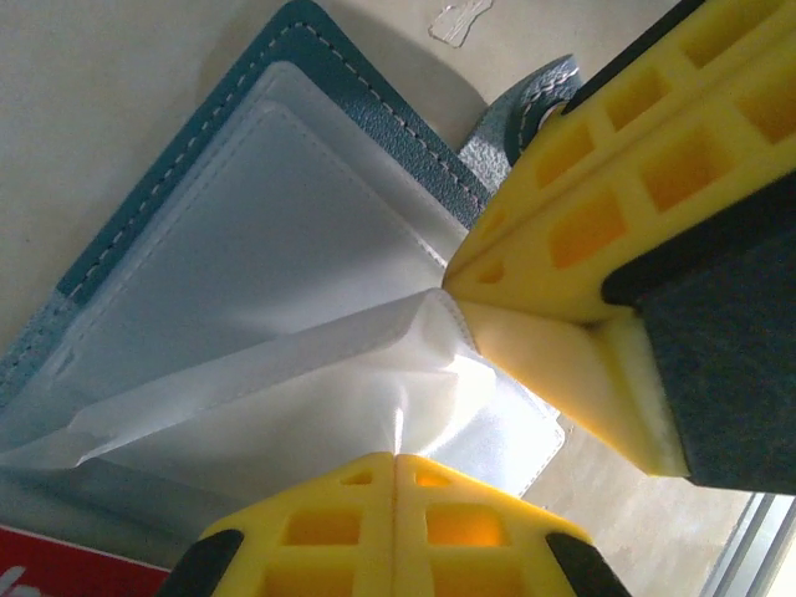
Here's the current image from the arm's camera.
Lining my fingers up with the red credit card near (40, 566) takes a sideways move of 0.054 meters to the left.
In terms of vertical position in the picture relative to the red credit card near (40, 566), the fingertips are further up.
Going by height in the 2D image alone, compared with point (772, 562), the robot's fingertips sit higher.
